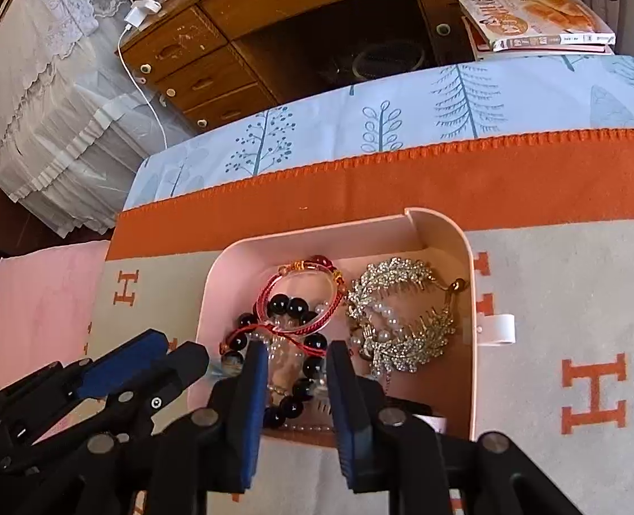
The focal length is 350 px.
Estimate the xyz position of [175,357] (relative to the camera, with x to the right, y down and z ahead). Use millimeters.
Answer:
(-63, 45, 142)

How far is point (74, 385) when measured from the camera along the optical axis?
0.440 ft

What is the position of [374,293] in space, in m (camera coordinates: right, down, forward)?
(0.036, 0.023, 0.216)

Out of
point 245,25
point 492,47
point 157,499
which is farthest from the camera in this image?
point 245,25

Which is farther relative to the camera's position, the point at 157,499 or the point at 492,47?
the point at 492,47

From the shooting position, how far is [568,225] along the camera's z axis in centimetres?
18.4

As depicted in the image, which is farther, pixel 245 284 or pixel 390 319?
pixel 245 284

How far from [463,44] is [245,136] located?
2.164ft

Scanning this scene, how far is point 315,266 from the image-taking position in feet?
0.81

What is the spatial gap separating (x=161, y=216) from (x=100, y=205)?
139.8cm

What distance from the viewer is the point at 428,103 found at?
274mm

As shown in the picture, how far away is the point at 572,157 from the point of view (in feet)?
0.64

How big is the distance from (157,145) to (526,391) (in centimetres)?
125.1

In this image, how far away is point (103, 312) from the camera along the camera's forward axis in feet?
1.20

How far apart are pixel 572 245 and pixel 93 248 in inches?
35.06

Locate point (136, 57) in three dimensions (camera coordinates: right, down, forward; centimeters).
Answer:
(-52.7, -60.2, 80.2)

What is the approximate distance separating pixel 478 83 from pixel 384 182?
137mm

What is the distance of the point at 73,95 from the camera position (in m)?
0.83

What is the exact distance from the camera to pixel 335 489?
18.6 centimetres

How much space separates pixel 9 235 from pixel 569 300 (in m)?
3.54

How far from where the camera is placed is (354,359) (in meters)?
0.21

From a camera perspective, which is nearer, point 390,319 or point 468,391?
point 468,391

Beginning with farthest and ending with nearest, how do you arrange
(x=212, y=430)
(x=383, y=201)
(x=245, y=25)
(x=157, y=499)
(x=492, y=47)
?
1. (x=245, y=25)
2. (x=492, y=47)
3. (x=383, y=201)
4. (x=212, y=430)
5. (x=157, y=499)
